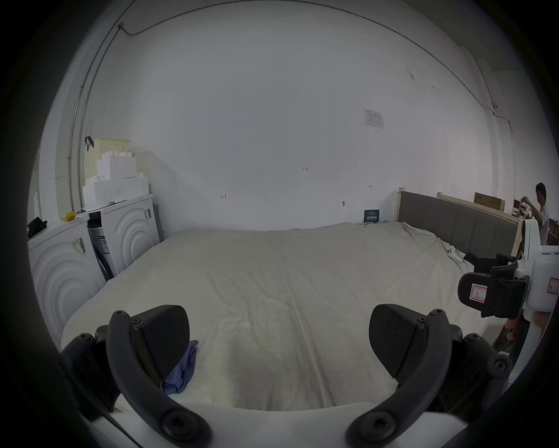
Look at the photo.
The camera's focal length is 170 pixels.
Input: the spot at pixel (289, 320) or the spot at pixel (325, 271) nearer to camera
Output: spot at pixel (289, 320)
Input: Which sits in front relative to the camera, the spot at pixel (261, 80) or the spot at pixel (392, 266)?
Output: spot at pixel (392, 266)
Input: Could you figure out which of the spot at pixel (341, 237) and the spot at pixel (250, 196) is farther away?
Output: spot at pixel (250, 196)
Input: Say whether the spot at pixel (155, 230) is located less than 2000 millimetres from the camera that shot this.
Output: Yes
